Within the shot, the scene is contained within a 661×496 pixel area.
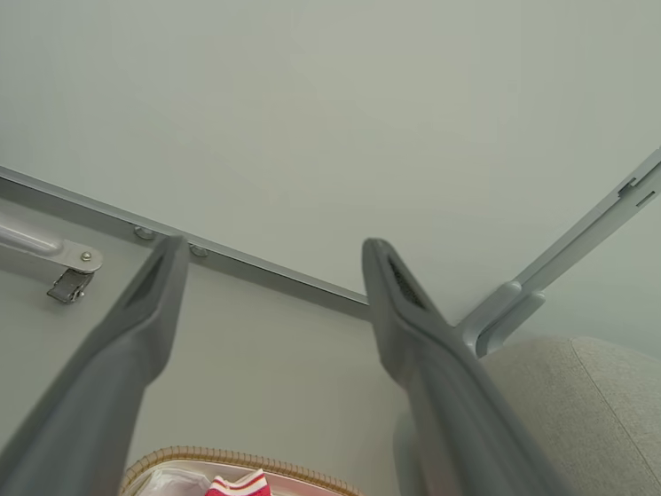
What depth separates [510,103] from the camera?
636mm

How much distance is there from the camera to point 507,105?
2.092 feet

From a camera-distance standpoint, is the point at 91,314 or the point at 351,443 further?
the point at 351,443

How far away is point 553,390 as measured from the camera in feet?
1.832

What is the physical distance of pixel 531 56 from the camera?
59.2cm

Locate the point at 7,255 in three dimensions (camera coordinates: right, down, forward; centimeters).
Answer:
(-45.7, 1.2, 55.0)

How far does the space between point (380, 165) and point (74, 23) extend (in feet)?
1.510

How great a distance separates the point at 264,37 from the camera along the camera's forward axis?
520 mm

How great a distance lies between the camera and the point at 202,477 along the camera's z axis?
16.11 inches

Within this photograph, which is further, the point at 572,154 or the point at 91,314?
the point at 572,154

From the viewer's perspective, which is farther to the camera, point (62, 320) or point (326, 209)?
point (326, 209)

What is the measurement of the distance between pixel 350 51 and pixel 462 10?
14.1cm

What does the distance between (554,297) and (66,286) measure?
0.896 meters

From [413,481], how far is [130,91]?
719 mm

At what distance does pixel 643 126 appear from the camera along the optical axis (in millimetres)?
697

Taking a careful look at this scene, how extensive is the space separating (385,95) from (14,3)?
0.482m

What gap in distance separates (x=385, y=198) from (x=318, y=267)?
0.181 meters

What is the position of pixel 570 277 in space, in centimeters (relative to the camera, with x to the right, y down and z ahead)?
(45.7, 5.4, 90.1)

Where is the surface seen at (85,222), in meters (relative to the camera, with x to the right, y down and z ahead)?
(-0.422, -0.044, 0.695)

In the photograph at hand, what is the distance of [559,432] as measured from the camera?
527 millimetres

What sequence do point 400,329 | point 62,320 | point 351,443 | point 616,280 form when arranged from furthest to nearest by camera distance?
point 616,280
point 351,443
point 62,320
point 400,329

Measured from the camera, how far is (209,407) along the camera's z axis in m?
0.601

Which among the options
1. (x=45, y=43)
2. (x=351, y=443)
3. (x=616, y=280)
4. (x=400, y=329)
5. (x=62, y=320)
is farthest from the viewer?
(x=616, y=280)
